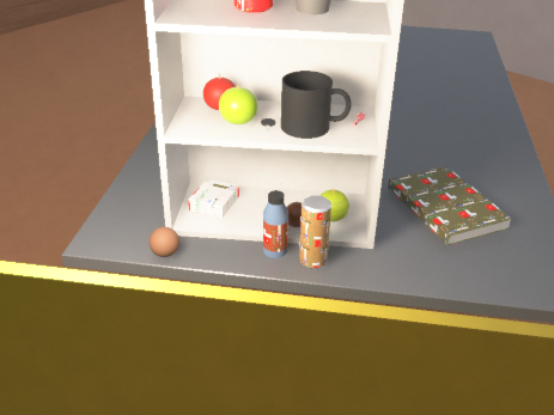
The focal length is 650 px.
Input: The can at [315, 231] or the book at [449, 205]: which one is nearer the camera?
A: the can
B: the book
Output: A
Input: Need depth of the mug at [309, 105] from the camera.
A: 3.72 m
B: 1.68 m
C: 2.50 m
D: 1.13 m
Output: D
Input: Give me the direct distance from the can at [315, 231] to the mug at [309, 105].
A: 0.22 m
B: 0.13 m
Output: A
